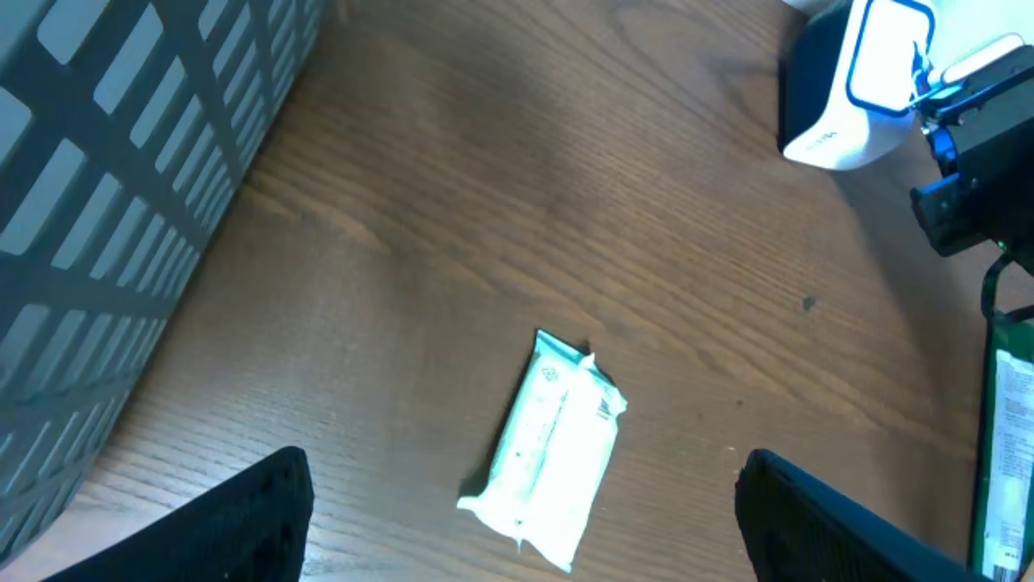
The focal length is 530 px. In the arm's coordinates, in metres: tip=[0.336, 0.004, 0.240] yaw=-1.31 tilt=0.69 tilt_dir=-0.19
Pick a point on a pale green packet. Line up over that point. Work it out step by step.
Pale green packet: pixel (533, 503)
Going straight down, the gripper lands at: (383, 402)
Offset right in the picture ≈ 0.090 m
Offset up in the picture ≈ -0.061 m
Picture right, in the arm's axes = (cos(yaw), sin(yaw)) = (cos(-1.31), sin(-1.31)) = (0.258, -0.966)
Picture up, in the arm's axes = (-sin(yaw), cos(yaw)) = (0.966, 0.258)
Move = offset right × picture right + offset up × picture up = 0.090 × (0.258, -0.966) + (-0.061) × (0.966, 0.258) = (-0.036, -0.103) m
Target = tip + move = (0.336, 0.004) + (-0.036, -0.103) = (0.300, -0.099) m
Length of the move = √((-0.036)² + (-0.103)²) = 0.109 m
Lined up to begin with (within 0.02 m)? 0.109 ≥ 0.02, so no
